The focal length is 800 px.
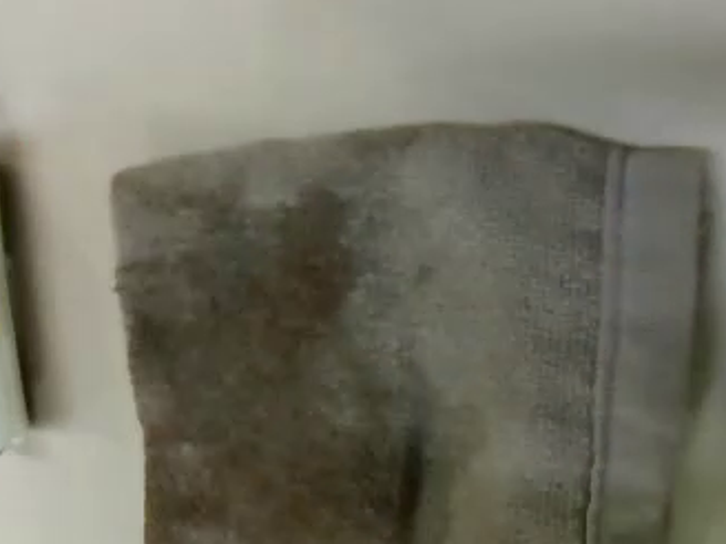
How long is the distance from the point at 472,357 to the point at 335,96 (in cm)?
7.8

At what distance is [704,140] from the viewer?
0.551 feet

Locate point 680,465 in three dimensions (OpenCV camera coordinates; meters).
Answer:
(0.076, 0.045, 0.179)

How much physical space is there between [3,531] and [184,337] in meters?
0.17

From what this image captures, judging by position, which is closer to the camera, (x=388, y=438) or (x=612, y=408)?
(x=612, y=408)

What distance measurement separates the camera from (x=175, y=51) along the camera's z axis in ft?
0.77

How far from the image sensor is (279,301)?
216 millimetres

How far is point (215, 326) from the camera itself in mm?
227

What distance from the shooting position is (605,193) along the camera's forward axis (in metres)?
0.17

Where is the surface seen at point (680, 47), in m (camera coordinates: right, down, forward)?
(0.070, -0.052, 0.168)

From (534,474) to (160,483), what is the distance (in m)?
0.13

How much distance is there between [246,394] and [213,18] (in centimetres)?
10.9

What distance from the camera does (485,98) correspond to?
192 millimetres

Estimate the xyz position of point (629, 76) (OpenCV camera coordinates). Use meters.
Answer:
(0.060, -0.046, 0.174)

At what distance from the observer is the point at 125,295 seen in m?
0.24

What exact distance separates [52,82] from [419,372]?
6.53 inches

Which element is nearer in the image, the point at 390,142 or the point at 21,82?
the point at 390,142

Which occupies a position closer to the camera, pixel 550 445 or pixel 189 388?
pixel 550 445

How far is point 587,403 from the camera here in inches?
6.79

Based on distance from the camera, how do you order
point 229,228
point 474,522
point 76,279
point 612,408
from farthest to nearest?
point 76,279 → point 229,228 → point 474,522 → point 612,408

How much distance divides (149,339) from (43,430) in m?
0.09

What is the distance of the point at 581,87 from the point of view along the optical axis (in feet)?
0.59

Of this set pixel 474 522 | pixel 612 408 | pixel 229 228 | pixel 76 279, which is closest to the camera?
pixel 612 408
